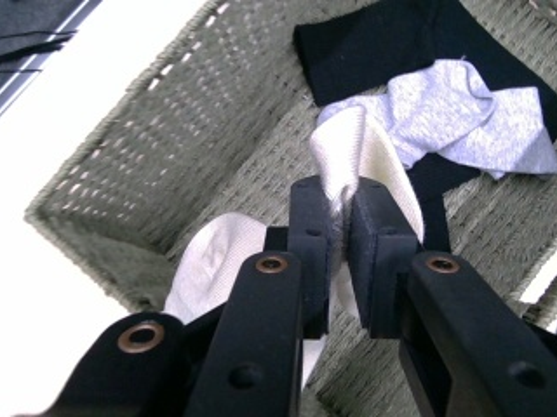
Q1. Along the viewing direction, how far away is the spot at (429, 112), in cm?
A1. approx. 29.0 cm

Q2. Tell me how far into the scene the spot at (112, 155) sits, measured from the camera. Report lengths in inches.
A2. approx. 9.8 in

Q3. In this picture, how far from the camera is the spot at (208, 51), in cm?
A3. approx. 25.5 cm

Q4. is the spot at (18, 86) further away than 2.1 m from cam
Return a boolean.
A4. false

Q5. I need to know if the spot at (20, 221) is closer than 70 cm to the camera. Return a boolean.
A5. true

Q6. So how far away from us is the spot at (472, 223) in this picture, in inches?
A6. approx. 11.7 in

